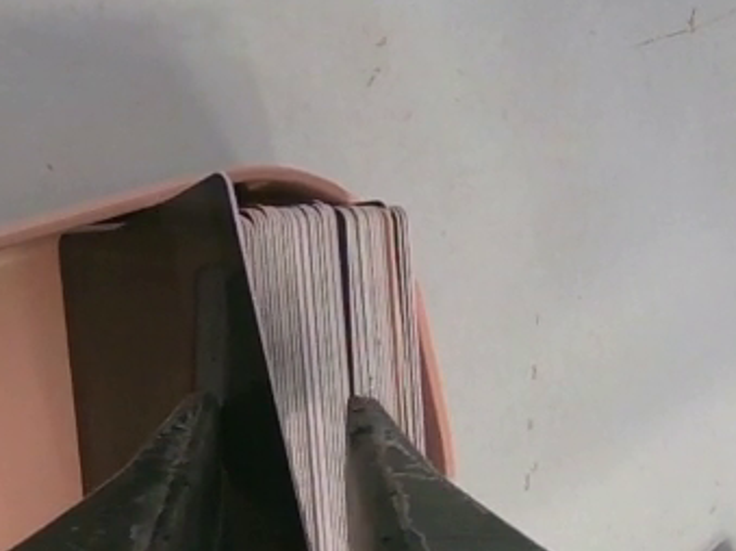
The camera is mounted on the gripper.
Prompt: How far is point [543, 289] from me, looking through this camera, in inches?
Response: It's 10.6 inches away.

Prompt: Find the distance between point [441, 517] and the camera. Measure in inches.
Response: Depth: 3.7 inches.

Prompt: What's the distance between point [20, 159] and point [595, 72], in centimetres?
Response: It's about 16.9 centimetres.

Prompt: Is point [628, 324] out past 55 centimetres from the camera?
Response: No

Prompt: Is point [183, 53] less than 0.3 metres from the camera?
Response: Yes

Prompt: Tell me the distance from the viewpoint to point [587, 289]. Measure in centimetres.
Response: 28.0 centimetres or so.

